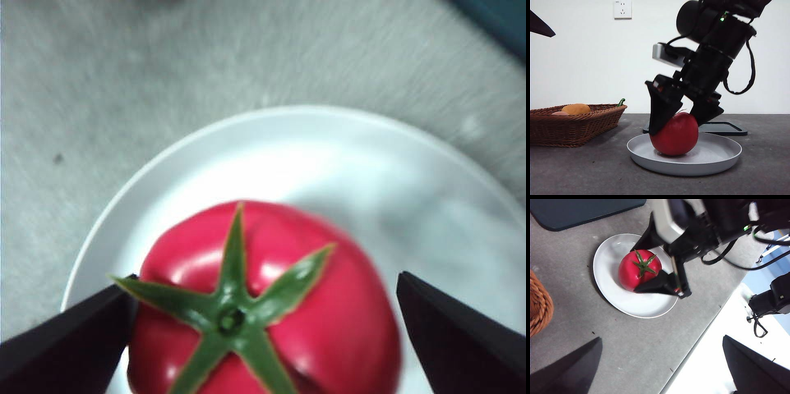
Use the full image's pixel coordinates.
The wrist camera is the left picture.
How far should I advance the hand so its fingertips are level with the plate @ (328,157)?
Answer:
0.046 m.
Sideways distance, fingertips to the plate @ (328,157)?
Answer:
Right: 0.024 m.
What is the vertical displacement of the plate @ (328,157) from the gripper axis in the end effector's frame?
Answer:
Up: 0.031 m.
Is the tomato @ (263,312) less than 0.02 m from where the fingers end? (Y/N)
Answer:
N.
